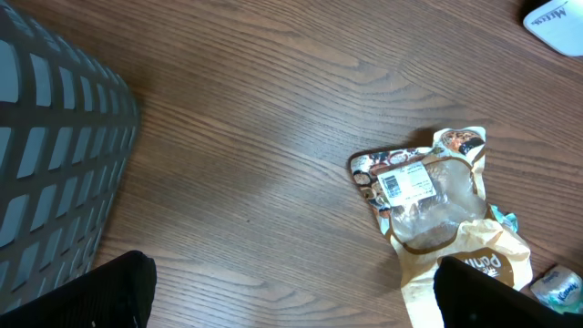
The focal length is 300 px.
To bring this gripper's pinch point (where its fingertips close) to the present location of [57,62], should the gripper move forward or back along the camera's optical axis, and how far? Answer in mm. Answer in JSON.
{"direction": "forward", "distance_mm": 58}

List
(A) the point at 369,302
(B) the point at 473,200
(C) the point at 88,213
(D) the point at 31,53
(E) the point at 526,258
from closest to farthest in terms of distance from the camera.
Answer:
(D) the point at 31,53, (C) the point at 88,213, (E) the point at 526,258, (B) the point at 473,200, (A) the point at 369,302

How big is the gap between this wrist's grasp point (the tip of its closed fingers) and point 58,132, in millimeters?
148

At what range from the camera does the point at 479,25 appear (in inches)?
13.63

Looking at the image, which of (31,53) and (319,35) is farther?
(319,35)

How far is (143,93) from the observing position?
0.320m

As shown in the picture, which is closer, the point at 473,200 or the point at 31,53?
the point at 31,53

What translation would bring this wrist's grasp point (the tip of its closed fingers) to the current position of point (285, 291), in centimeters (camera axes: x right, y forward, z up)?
(-0.9, 26.8, -12.1)

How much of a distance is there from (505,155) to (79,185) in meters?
0.448

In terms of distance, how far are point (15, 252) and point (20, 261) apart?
0.012 meters

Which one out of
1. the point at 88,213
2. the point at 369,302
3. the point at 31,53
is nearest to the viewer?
the point at 31,53

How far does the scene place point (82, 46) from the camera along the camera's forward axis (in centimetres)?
30.7

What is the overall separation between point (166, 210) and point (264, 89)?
178mm

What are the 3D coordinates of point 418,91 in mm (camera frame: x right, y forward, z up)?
(148, 348, 87)

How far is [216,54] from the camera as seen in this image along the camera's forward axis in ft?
1.055

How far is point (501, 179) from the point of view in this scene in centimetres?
37.3

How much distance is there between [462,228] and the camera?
0.337 meters

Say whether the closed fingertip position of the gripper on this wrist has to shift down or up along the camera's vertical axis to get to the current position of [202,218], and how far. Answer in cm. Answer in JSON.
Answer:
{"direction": "down", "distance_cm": 2.8}

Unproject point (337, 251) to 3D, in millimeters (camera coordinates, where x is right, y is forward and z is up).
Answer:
(54, 363, -105)

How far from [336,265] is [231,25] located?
305mm

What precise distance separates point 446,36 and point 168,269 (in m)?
0.426

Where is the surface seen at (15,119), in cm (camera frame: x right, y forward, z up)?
(-11.7, 12.3, 1.9)

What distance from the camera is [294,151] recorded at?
0.343 meters

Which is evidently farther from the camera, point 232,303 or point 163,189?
point 232,303

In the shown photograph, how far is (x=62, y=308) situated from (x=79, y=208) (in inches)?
7.49

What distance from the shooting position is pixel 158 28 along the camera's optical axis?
1.026 ft

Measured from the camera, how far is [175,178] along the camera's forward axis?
33.4cm
